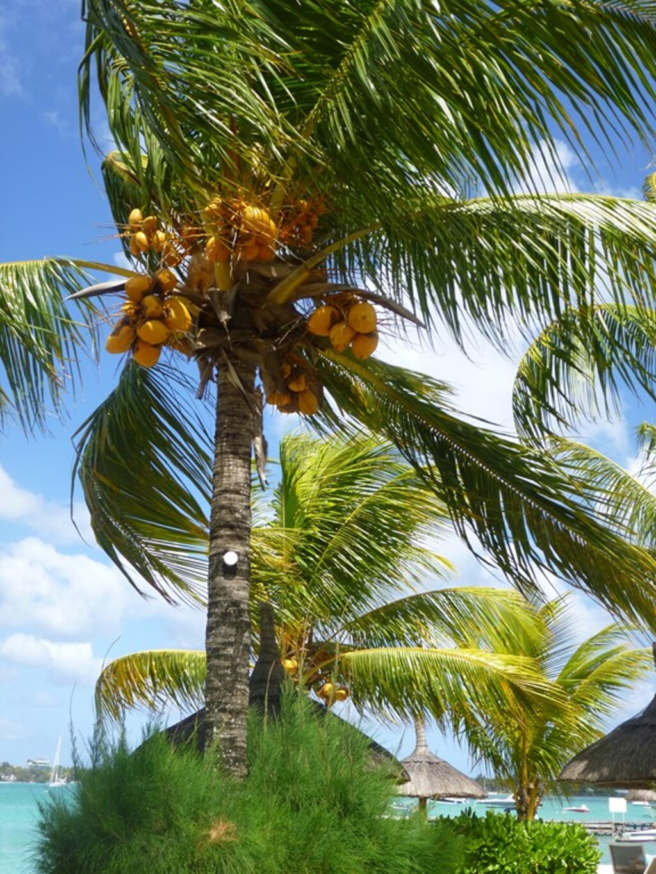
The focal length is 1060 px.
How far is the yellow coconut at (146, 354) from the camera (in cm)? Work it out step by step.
Edge pixels: (132, 350), (159, 359)
Real span ≈ 14.8 cm
Span in pixels = √((159 − 132)² + (359 − 350)²) = 28 px
Distance = focal length × real span / span in pixels = 1060 × 14.8 / 28 = 560.3 cm
